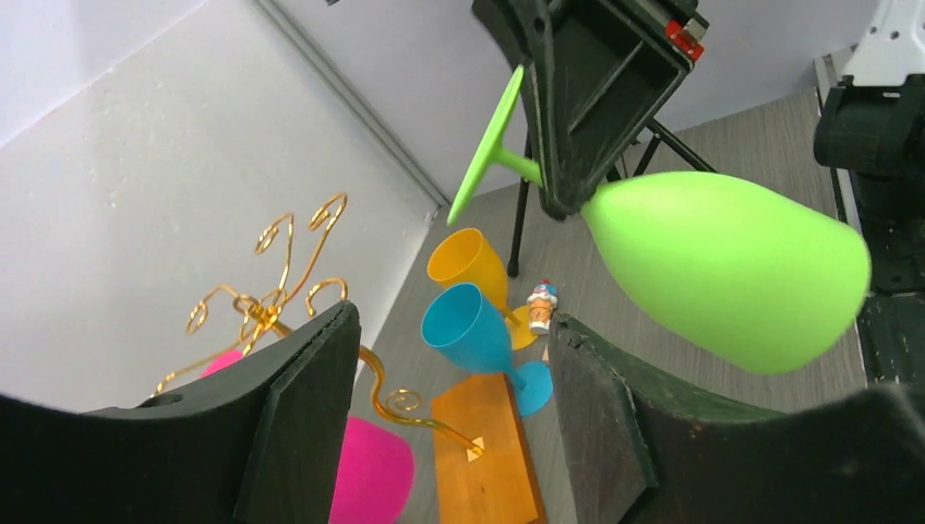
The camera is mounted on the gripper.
<question>Along the approach vector, what's the offset from the TCP to the wooden block at (487, 486)?</question>
<answer>2.5 inches.</answer>
<question>The wooden block at (487, 486) left of the gripper? Return a boolean.</question>
<answer>False</answer>
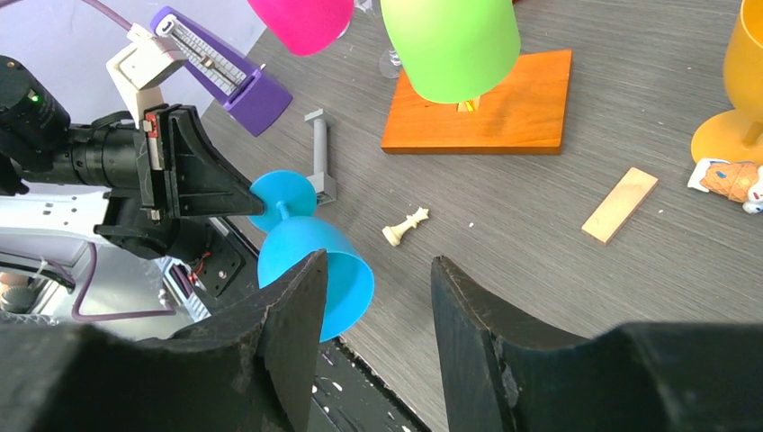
<question>Along the approach vector, what's the offset from the TCP to the wooden block at (626, 197)?</question>
<answer>6.2 inches.</answer>
<question>The wooden block at (626, 197) left of the gripper? Return a boolean.</question>
<answer>False</answer>
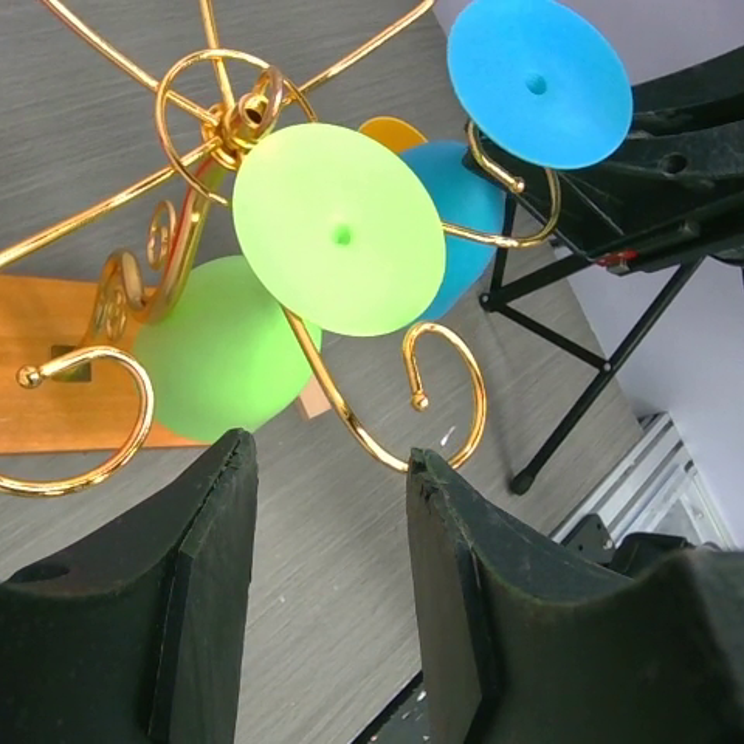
<question>Along the approach vector, what's the offset from the TCP to the wooden block at (20, 316)?</question>
<answer>9.4 inches.</answer>
<question>The blue bowl at (537, 70) left of the gripper? Return a boolean.</question>
<answer>False</answer>
